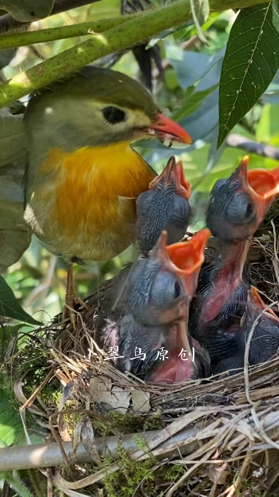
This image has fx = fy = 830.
- will need to grip the adult bird near [90, 164], how wide is it
A rough figure will do. Write numbers in words.
- Four centimetres.
- The baby bird near [162, 314] — depth? A rough figure will do. Write numbers in words.
- Twenty-six centimetres.
